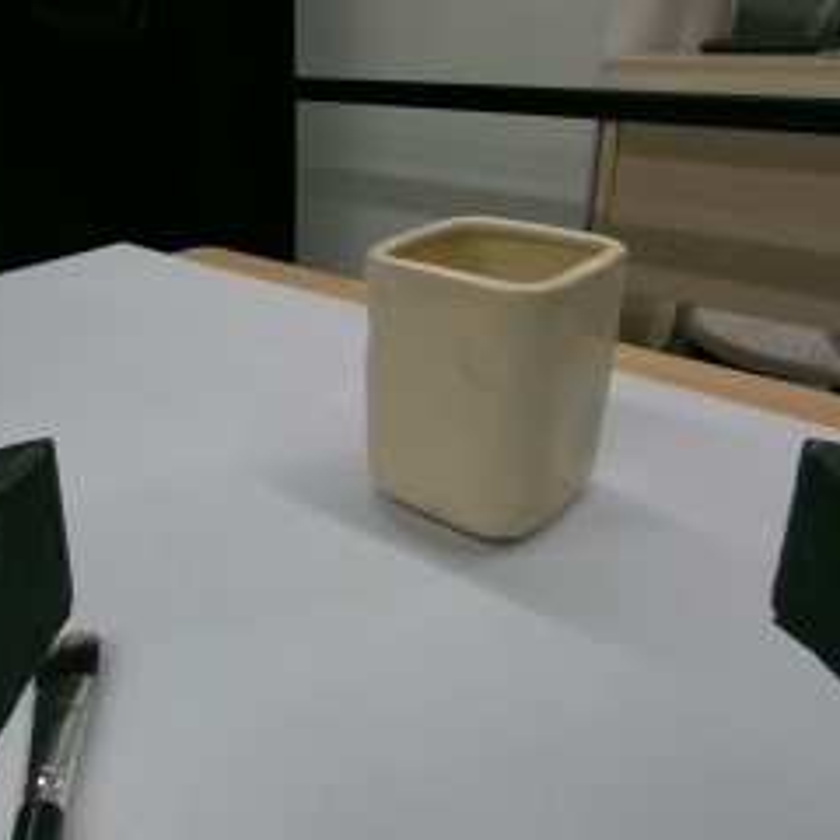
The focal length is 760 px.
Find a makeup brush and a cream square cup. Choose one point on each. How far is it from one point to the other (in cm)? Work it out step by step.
Makeup brush: at (68, 673), depth ≈ 23.3 cm
Cream square cup: at (495, 288), depth ≈ 24.9 cm
Difference in the image plane ≈ 18.0 cm
Depth difference = 24.9 - 23.3 = 1.6 cm
Total distance = √(difference in the image plane² + depth difference²) = √(18.0² + 1.6²) = 18.1 cm
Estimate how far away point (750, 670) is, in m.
0.239
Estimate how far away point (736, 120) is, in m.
1.003
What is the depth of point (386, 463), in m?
0.315
